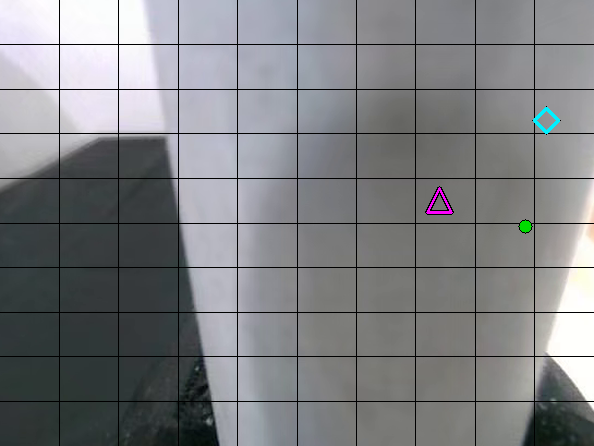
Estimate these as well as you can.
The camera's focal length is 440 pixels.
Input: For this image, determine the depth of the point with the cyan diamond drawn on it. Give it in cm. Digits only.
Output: 4.3
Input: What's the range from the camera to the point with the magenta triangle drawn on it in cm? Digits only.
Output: 4.4
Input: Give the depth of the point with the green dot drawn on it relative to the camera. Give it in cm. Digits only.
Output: 4.7
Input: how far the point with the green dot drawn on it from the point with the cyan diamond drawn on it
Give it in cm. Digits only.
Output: 1.1
